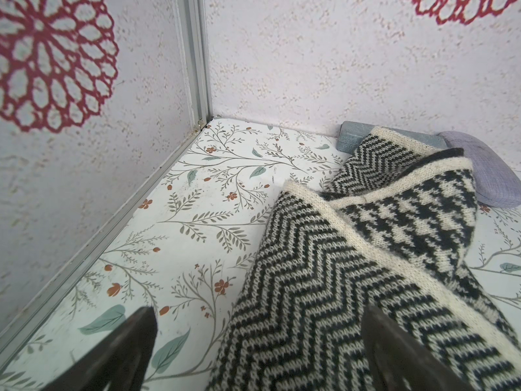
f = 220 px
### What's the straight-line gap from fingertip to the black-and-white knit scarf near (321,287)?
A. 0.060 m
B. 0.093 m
B

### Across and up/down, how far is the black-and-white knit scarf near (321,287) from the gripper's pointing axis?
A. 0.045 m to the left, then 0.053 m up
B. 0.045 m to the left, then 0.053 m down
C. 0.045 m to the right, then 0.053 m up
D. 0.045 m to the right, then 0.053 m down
D

